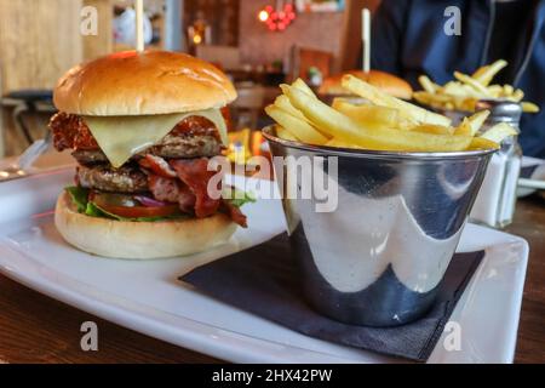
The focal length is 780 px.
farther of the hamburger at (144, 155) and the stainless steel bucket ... The hamburger
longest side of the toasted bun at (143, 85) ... 9.5 cm
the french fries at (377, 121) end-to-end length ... 10.2 cm
